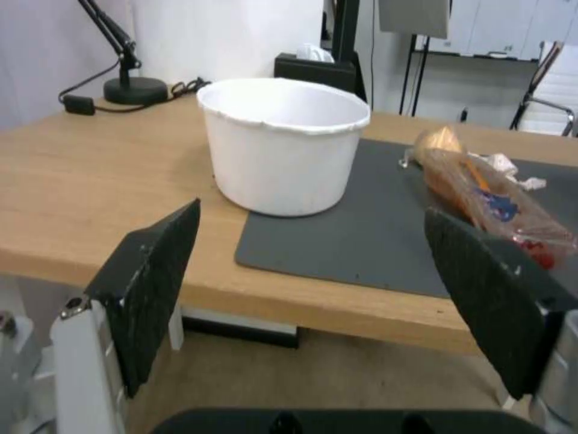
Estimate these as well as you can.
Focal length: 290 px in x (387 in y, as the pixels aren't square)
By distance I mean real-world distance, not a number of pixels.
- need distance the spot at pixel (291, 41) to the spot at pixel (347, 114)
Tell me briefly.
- Somewhere around 45.8 cm.
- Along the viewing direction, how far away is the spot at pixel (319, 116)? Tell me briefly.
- It's roughly 48.1 cm from the lens.
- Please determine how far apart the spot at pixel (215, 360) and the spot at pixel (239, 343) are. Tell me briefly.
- roughly 11.4 cm
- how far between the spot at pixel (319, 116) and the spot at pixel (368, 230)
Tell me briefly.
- About 18.9 cm apart.
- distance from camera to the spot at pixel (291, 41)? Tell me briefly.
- 81.1 cm or so.
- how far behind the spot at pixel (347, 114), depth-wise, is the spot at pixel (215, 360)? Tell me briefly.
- Approximately 74.9 cm.
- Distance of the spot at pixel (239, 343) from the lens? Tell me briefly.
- Somewhere near 125.2 cm.
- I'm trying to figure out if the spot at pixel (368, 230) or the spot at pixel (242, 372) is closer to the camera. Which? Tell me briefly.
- the spot at pixel (368, 230)
